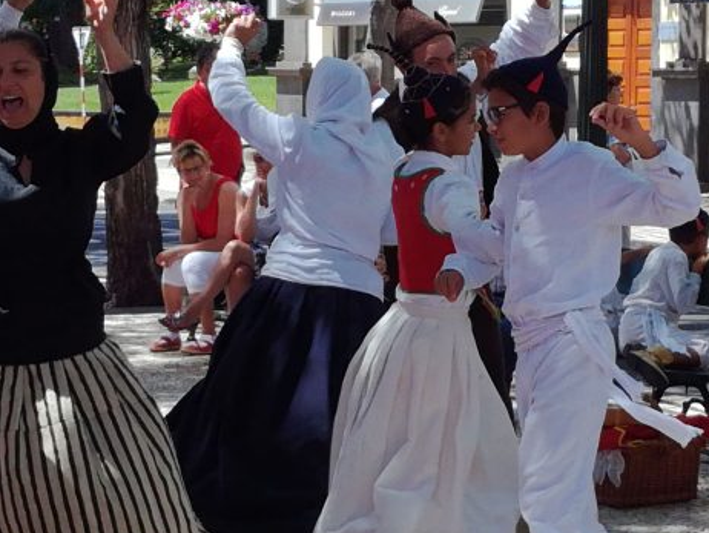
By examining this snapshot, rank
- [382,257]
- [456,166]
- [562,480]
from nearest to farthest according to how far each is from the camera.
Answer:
[562,480]
[456,166]
[382,257]

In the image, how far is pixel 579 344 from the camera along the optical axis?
17.5ft

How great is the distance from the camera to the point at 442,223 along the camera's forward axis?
5.78 m

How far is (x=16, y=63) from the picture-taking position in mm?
5494

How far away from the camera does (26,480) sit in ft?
17.9

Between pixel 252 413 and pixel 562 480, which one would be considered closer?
pixel 562 480

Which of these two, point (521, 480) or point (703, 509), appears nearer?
point (521, 480)

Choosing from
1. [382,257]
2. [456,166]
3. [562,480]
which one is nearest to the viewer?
[562,480]

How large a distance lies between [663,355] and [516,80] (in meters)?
4.02

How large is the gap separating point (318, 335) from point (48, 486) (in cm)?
154

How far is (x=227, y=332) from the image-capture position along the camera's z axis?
22.6 ft

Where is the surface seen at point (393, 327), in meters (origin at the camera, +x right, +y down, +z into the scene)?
(0.12, 0.19, 6.09)

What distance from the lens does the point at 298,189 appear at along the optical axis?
684 centimetres

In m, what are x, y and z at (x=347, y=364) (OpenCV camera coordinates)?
(-0.02, 0.34, 6.76)

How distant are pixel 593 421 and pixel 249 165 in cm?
657

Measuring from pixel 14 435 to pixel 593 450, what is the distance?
62.6 inches

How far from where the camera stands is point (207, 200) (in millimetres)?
12826

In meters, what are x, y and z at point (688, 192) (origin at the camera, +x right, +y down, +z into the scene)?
(0.90, -0.20, 5.27)

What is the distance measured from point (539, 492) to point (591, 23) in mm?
3933

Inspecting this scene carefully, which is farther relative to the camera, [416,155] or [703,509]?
[703,509]

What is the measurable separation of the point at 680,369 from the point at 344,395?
3376 mm

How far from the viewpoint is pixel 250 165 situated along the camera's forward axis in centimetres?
1154

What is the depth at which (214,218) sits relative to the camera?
1292 cm
